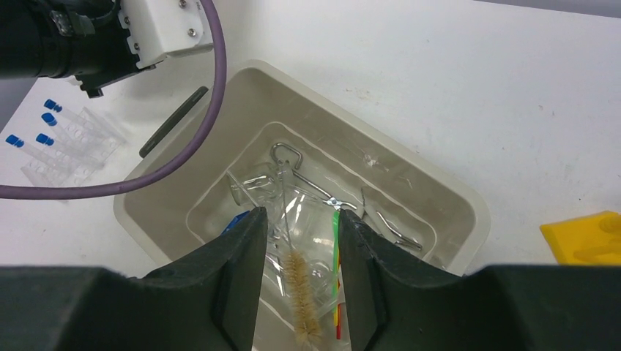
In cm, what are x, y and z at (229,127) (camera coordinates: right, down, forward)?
(-9.3, -5.6, 37.5)

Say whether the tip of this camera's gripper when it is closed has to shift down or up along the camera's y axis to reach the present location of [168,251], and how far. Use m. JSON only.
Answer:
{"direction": "down", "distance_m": 0.054}

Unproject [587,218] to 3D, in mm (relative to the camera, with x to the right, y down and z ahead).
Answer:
(319, 49, 358)

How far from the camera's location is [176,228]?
370mm

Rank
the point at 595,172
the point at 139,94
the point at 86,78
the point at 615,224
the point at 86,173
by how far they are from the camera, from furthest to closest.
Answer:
the point at 139,94
the point at 86,173
the point at 595,172
the point at 615,224
the point at 86,78

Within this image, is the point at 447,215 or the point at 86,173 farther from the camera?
the point at 86,173

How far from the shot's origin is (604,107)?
0.403 metres

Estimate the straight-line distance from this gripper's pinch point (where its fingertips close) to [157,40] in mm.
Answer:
169

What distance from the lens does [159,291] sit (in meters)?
0.043

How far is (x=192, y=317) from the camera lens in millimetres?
54

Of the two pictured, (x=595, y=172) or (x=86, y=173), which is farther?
(x=86, y=173)

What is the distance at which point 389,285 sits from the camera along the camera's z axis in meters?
0.063

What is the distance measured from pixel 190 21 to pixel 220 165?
203mm

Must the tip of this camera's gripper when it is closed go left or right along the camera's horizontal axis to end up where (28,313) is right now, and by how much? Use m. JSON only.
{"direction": "left", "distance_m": 0.024}

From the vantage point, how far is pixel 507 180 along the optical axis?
392mm

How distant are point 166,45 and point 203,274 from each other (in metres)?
0.203

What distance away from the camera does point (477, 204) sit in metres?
0.253

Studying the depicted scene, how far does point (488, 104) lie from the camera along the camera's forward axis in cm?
42.9

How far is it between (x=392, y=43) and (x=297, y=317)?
0.410 meters

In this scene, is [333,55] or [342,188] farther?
[333,55]

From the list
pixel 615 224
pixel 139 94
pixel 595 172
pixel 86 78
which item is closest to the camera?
pixel 86 78

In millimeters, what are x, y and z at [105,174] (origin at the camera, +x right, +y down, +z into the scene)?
(-315, -1, 490)

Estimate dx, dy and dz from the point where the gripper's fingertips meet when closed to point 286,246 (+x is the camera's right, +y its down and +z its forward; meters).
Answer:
(-0.024, 0.073, 0.260)

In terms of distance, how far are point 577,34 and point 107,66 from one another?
23.00 inches

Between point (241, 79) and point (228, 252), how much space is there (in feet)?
0.931

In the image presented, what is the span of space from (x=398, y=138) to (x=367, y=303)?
0.381 m

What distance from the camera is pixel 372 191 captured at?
39.2 centimetres
